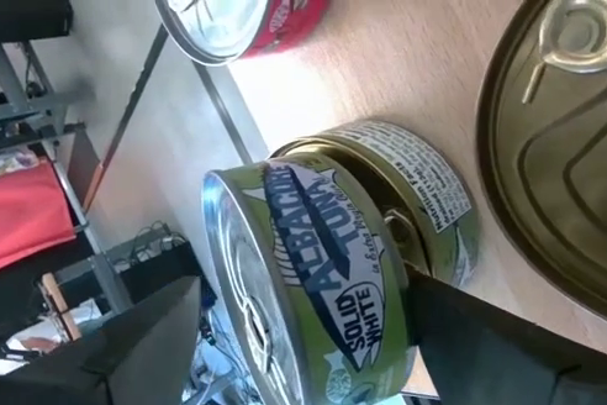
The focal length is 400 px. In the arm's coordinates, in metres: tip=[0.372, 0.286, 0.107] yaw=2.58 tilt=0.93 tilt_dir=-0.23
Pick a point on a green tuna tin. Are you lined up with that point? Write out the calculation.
Green tuna tin: at (300, 314)
Spot straight below the gripper: (309, 295)
Error right in the image ≈ 0.010 m (measured parallel to the ground, though from here the point appears left of the landing spot)
Error up in the image ≈ 0.011 m (measured parallel to the ground, though from here the point appears below the landing spot)
Image right, in the arm's axes = (cos(yaw), sin(yaw)) = (cos(2.58), sin(2.58)) = (-0.846, 0.533)
Image up, in the arm's axes = (-sin(yaw), cos(yaw)) = (-0.533, -0.846)
Move = error right × image right + error up × image up = 0.010 × (-0.846, 0.533) + 0.011 × (-0.533, -0.846) = (-0.014, -0.004) m
Target = tip + move = (0.372, 0.286) + (-0.014, -0.004) = (0.358, 0.282) m
Distance to move = √((-0.014)² + (-0.004)²) = 0.015 m
Lined up (within 0.02 m)? 0.015 < 0.02, so yes
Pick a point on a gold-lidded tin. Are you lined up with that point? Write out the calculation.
Gold-lidded tin: at (579, 161)
Spot straight below the gripper: (309, 295)
Error right in the image ≈ 0.037 m
Error up in the image ≈ 0.044 m
Image right, in the arm's axes = (cos(yaw), sin(yaw)) = (cos(2.58), sin(2.58)) = (-0.846, 0.533)
Image up, in the arm's axes = (-sin(yaw), cos(yaw)) = (-0.533, -0.846)
Move = error right × image right + error up × image up = 0.037 × (-0.846, 0.533) + 0.044 × (-0.533, -0.846) = (-0.055, -0.018) m
Target = tip + move = (0.372, 0.286) + (-0.055, -0.018) = (0.317, 0.268) m
Distance to move = √((-0.055)² + (-0.018)²) = 0.058 m
Lined up (within 0.02 m)? 0.058 ≥ 0.02, so no
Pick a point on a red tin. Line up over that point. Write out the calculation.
Red tin: at (259, 19)
Spot straight below the gripper: (309, 295)
Error right in the image ≈ -0.064 m
Error up in the image ≈ 0.059 m
Image right, in the arm's axes = (cos(yaw), sin(yaw)) = (cos(2.58), sin(2.58)) = (-0.846, 0.533)
Image up, in the arm's axes = (-sin(yaw), cos(yaw)) = (-0.533, -0.846)
Move = error right × image right + error up × image up = -0.064 × (-0.846, 0.533) + 0.059 × (-0.533, -0.846) = (0.023, -0.084) m
Target = tip + move = (0.372, 0.286) + (0.023, -0.084) = (0.395, 0.202) m
Distance to move = √(0.023² + (-0.084)²) = 0.087 m
Lined up to begin with (within 0.02 m)? 0.087 ≥ 0.02, so no
